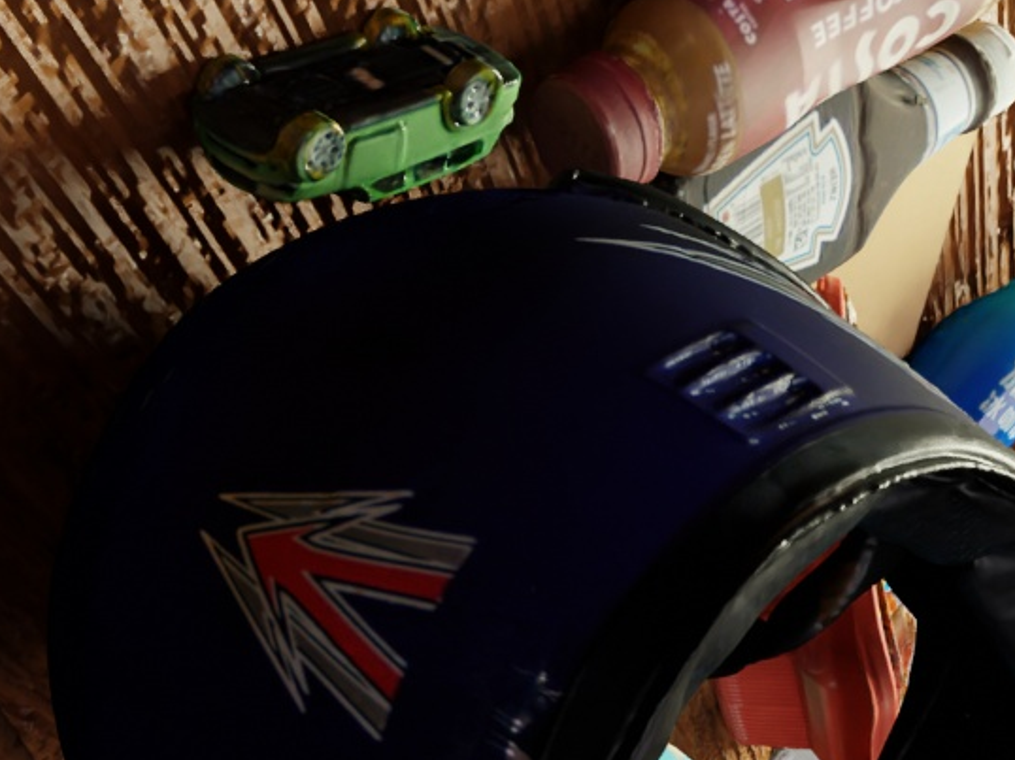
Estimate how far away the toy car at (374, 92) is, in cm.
45.3
